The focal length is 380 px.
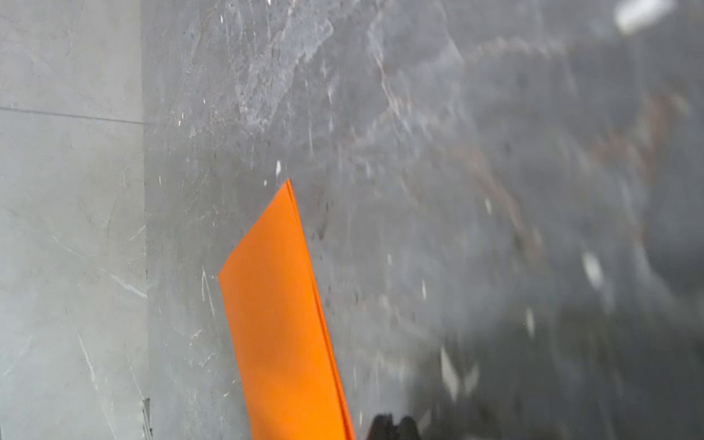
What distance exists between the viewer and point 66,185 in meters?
0.601

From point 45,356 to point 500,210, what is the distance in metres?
0.752

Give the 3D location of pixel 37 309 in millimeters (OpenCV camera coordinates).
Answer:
(-450, 122, 606)

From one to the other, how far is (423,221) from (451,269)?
1.4 centimetres

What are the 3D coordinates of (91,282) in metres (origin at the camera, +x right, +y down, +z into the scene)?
(-0.395, 0.090, 0.634)

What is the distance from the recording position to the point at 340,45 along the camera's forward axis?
12.2cm

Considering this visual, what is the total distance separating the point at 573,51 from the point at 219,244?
0.228 meters

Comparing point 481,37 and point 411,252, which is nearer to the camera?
point 481,37

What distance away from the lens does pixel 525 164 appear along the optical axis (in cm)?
6.9

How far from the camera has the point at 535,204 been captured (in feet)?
0.221

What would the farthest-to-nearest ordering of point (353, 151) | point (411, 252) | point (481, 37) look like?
point (353, 151) → point (411, 252) → point (481, 37)

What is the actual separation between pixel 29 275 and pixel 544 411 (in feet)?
2.363

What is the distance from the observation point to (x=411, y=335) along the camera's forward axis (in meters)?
0.098

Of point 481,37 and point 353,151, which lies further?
point 353,151

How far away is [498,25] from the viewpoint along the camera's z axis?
73 mm

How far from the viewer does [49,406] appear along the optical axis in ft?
2.071

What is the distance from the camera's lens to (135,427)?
69.9 cm

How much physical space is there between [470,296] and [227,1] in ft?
0.687

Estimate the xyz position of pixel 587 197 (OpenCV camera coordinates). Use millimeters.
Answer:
(40, -3, 59)

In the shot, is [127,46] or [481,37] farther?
[127,46]

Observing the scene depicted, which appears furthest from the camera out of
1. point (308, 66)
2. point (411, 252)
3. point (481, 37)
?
point (308, 66)

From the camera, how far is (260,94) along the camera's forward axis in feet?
0.597

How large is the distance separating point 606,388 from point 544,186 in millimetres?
34
